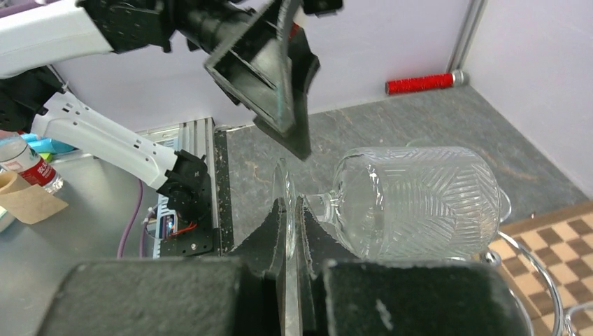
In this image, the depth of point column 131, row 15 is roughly 29.7 centimetres.
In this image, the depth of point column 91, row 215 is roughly 64.9 centimetres.
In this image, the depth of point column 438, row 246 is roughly 14.9 centimetres.
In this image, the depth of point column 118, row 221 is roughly 63.4 centimetres.
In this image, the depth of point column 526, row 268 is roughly 48.6 centimetres.
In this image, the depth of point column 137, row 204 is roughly 66.2 centimetres.
